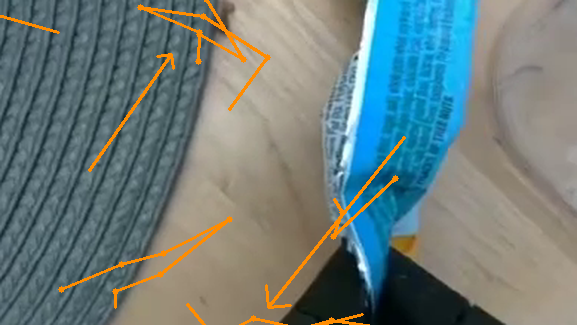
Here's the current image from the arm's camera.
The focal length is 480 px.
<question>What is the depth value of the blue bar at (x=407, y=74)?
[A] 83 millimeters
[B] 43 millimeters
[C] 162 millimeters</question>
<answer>[A] 83 millimeters</answer>
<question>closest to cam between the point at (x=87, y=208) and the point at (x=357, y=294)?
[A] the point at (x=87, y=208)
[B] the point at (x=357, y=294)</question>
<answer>[B] the point at (x=357, y=294)</answer>
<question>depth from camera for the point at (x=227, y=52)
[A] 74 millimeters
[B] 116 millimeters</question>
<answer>[B] 116 millimeters</answer>
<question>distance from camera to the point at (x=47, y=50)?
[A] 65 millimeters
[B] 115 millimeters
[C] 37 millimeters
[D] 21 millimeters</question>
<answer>[B] 115 millimeters</answer>
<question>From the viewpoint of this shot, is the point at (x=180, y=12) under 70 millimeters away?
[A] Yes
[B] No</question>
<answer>[B] No</answer>
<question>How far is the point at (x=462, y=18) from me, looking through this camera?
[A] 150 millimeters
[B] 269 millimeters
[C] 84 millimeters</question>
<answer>[C] 84 millimeters</answer>
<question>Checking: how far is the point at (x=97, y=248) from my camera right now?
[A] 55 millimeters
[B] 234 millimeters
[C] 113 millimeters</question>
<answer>[C] 113 millimeters</answer>
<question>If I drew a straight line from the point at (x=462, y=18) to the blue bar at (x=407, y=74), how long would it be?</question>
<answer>14 millimeters</answer>
